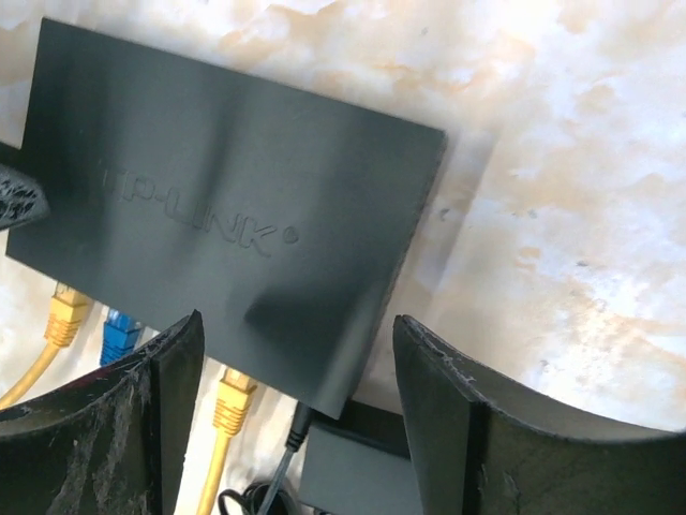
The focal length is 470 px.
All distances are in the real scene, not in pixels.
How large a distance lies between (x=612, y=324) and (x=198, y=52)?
0.586ft

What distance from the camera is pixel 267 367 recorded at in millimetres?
161

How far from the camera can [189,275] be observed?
0.17 m

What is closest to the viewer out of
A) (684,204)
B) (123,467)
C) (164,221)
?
(123,467)

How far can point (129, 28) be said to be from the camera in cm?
18.7

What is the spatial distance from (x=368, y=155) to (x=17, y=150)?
0.15 metres

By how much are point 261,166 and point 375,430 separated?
9.9cm

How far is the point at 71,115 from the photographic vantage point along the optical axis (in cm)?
17.0

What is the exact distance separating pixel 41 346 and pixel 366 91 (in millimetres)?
200

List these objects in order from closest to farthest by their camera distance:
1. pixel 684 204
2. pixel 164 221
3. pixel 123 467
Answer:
1. pixel 123 467
2. pixel 684 204
3. pixel 164 221

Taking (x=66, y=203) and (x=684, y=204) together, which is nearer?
(x=684, y=204)

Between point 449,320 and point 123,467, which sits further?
point 449,320

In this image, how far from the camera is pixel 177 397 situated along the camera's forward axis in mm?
112

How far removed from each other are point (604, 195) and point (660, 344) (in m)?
0.05

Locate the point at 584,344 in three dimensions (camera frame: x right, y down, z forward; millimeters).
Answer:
(79, 29, 157)

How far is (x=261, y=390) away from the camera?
19.1 centimetres

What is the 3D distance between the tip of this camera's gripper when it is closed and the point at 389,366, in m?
0.05

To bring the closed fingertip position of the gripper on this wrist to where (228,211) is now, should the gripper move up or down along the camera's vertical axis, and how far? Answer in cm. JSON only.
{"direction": "up", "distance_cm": 3.7}

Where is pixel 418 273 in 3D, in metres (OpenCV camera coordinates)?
(0.027, 0.006, 0.168)

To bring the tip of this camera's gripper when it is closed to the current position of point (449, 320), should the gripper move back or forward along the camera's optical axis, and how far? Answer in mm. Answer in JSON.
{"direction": "forward", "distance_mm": 19}

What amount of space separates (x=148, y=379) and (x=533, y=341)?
0.12 metres

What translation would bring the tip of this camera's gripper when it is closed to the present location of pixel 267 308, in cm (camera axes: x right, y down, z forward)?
(-1.2, -0.4, 1.0)

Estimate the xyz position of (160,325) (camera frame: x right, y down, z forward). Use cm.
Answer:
(-6.9, 2.6, 17.1)

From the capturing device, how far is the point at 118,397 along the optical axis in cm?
8.0

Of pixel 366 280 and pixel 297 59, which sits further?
pixel 297 59

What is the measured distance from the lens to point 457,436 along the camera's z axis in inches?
3.51

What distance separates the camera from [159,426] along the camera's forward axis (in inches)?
3.88
